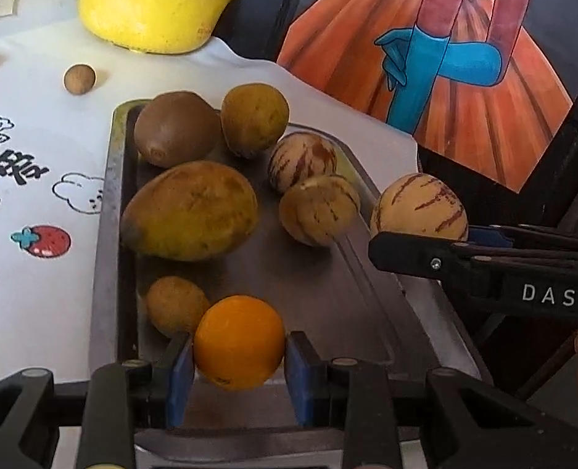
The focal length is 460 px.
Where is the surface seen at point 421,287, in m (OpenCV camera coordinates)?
(0.085, 0.033, 0.282)

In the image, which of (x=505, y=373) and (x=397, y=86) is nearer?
(x=397, y=86)

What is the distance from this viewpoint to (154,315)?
0.609ft

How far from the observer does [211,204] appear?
21.2cm

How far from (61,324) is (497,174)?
3.061 ft

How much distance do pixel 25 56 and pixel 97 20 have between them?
9.8 centimetres

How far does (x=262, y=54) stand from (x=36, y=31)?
47.6 cm

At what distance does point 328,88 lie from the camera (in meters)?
0.854

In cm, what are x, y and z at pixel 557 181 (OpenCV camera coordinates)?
(61.1, -11.7, 90.1)

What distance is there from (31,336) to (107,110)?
0.235 m

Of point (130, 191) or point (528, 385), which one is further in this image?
point (528, 385)

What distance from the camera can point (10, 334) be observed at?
0.160m

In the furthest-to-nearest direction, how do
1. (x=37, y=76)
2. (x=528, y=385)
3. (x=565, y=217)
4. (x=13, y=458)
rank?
(x=565, y=217), (x=528, y=385), (x=37, y=76), (x=13, y=458)

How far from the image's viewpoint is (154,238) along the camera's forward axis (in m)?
0.206

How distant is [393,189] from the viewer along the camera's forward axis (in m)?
0.229

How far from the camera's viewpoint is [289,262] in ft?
0.898

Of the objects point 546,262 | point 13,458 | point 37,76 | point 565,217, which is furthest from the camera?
point 565,217

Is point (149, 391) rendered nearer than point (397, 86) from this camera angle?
Yes

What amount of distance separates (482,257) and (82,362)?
0.537ft

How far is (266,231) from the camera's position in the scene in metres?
0.291

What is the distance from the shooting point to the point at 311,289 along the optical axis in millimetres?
260

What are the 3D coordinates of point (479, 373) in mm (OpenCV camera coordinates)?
(106, 75, 228)

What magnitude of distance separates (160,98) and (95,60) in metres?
0.192
